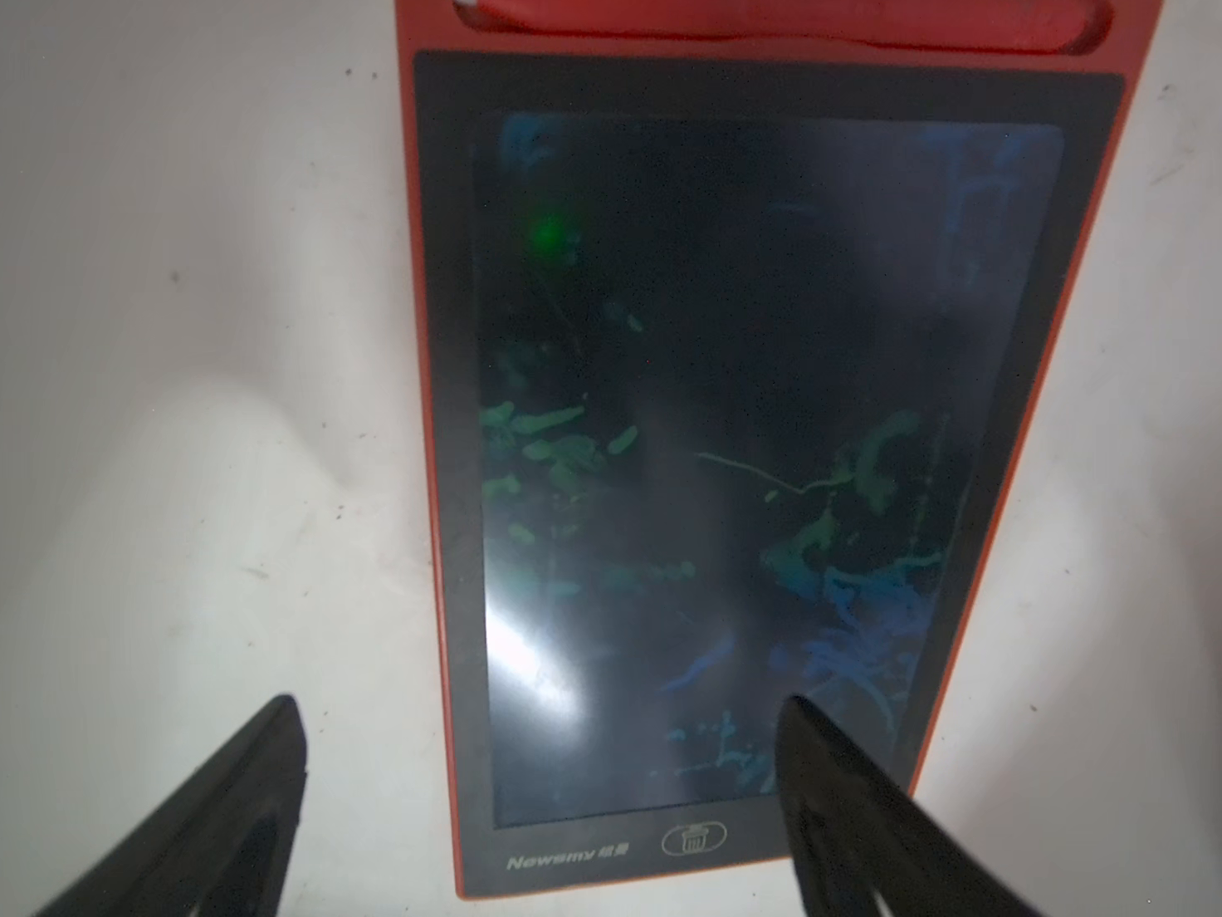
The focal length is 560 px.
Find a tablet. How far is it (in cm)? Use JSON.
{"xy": [746, 250], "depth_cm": 10.1}
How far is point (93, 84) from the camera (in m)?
0.093
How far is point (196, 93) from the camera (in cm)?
9.5
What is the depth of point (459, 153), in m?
0.094
